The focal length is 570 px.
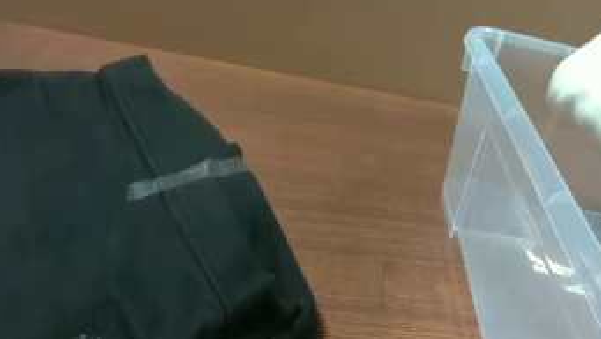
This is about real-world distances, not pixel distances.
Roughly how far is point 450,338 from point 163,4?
42.9cm

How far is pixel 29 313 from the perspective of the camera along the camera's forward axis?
0.271 metres

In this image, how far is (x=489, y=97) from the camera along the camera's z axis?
337 millimetres

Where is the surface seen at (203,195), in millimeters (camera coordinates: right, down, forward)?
(-52, 14, 331)

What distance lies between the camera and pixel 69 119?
1.234ft

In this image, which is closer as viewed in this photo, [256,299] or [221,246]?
[256,299]

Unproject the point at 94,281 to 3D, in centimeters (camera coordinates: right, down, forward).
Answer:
(-9.4, 5.2, 28.5)

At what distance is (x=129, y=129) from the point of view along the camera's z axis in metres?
0.373

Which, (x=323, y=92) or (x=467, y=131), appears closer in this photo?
(x=467, y=131)

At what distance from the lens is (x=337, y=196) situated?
44.1cm

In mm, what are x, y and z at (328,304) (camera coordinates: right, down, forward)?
(18, 80, 344)

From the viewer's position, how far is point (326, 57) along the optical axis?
0.605 metres

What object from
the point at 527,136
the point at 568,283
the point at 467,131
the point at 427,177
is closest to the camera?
the point at 568,283

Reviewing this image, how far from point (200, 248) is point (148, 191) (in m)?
0.055

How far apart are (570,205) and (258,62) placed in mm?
441

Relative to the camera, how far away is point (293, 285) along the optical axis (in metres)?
0.312

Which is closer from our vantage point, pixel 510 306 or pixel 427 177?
pixel 510 306

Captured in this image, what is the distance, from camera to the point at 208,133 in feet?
1.236

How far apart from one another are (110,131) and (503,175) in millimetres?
239

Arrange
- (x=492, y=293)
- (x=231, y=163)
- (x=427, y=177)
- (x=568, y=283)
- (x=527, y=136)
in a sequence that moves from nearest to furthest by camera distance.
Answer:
(x=568, y=283) < (x=527, y=136) < (x=492, y=293) < (x=231, y=163) < (x=427, y=177)

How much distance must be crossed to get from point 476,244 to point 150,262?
20.2cm

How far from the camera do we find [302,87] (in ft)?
1.956
